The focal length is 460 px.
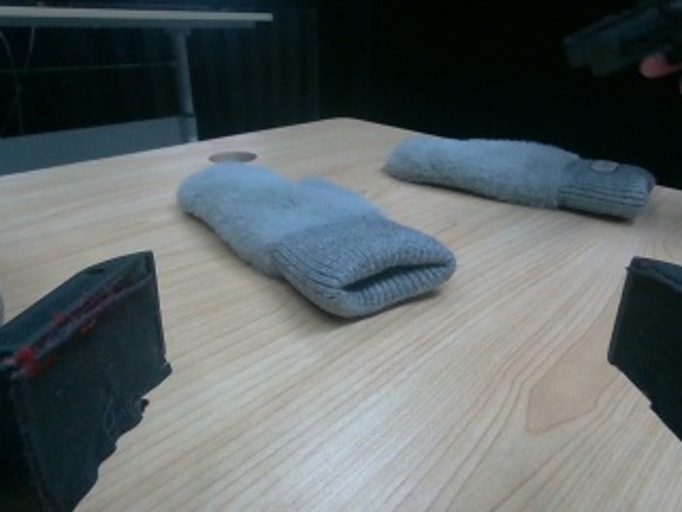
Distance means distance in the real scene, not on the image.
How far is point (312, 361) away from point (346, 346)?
18 mm

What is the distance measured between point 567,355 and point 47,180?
43.9 cm

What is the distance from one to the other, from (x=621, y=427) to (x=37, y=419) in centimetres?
18.6

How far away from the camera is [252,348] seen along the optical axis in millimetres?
207

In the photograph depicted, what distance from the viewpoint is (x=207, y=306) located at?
23.7 cm

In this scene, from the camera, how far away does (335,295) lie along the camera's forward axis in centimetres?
21.6

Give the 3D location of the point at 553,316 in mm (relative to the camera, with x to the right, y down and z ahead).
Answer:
(109, 31, 235)

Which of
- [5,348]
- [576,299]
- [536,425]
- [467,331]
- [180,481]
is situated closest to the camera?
[5,348]

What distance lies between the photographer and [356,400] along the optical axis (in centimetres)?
18.0

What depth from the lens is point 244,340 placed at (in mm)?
212

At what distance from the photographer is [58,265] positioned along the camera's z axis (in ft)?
0.895

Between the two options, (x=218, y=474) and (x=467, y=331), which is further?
(x=467, y=331)

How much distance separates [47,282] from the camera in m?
0.254

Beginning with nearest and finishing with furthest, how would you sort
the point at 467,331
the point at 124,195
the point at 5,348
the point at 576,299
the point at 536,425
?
the point at 5,348 → the point at 536,425 → the point at 467,331 → the point at 576,299 → the point at 124,195

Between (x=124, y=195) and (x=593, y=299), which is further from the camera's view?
(x=124, y=195)

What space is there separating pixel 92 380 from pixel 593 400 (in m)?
0.183

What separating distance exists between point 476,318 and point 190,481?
0.489 feet

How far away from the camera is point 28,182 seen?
0.412 meters

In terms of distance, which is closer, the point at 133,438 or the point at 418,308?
the point at 133,438

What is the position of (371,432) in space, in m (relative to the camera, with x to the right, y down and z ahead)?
(0.011, 0.063, 0.166)

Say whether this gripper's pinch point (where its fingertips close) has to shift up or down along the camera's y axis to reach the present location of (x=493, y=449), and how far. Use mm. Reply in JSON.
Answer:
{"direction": "down", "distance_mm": 61}

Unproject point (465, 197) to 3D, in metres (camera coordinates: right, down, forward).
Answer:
(0.106, -0.050, 0.392)

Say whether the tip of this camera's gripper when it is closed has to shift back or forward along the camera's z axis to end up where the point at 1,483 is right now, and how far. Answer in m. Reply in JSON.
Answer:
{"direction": "back", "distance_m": 0.057}

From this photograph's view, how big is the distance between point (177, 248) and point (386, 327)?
152mm

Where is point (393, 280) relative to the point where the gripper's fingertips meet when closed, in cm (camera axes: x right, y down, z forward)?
(1.5, 0.6, 11.9)

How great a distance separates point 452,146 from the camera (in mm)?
408

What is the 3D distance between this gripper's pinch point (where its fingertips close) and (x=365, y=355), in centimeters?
10.0
